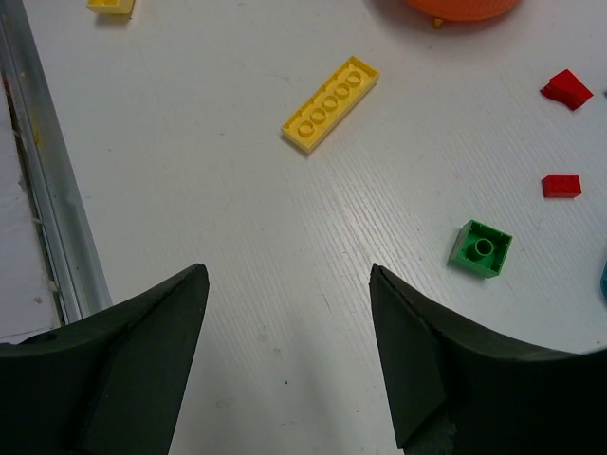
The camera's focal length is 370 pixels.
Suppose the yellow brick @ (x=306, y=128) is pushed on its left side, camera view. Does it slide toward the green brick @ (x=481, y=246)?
Yes.

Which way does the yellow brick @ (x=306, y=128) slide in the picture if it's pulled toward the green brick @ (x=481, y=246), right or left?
Right.

